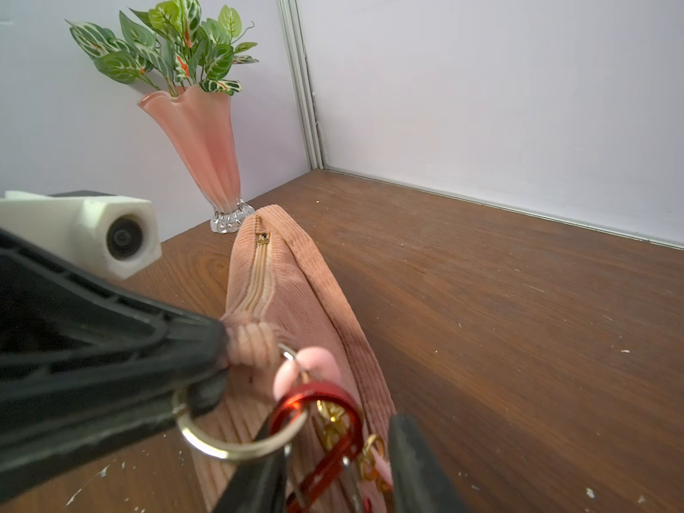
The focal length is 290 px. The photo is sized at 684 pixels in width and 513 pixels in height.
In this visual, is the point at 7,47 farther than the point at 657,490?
Yes

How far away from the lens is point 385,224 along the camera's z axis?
524mm

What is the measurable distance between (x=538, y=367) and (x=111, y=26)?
744 mm

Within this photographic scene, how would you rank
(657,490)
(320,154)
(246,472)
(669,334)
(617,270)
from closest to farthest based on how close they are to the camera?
(246,472) < (657,490) < (669,334) < (617,270) < (320,154)

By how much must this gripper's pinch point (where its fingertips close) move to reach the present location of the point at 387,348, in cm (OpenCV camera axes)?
(5.1, 4.0, 21.4)

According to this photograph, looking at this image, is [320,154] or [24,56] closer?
[24,56]

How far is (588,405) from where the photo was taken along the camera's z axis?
0.751 feet

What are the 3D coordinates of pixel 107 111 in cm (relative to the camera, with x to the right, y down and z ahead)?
(-42.0, -24.0, 49.4)

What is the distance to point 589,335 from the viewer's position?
27.7 cm

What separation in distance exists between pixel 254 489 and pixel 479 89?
538 mm

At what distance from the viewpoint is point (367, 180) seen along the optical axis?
0.70m

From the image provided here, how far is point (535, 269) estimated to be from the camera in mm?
367

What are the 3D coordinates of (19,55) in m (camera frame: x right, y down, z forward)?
(-0.481, -0.278, 0.408)

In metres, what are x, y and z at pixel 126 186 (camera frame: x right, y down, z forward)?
(-0.422, -0.127, 0.541)

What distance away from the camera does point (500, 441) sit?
0.22 metres

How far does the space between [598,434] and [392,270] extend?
251mm

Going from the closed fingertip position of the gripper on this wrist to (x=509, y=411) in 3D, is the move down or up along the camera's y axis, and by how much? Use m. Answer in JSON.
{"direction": "down", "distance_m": 0.065}

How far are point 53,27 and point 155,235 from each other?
20.78 inches

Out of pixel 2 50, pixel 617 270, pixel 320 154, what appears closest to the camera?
pixel 617 270

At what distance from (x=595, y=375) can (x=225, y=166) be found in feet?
1.93

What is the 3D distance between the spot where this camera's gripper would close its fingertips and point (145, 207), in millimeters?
146

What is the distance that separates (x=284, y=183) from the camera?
0.79 meters

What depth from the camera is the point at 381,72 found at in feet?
1.86

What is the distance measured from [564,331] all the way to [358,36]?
58.2 centimetres

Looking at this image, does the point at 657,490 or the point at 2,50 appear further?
the point at 2,50

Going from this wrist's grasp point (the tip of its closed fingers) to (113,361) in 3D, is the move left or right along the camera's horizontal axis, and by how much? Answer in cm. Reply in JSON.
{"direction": "left", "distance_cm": 6.0}

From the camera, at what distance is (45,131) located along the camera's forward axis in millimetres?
447
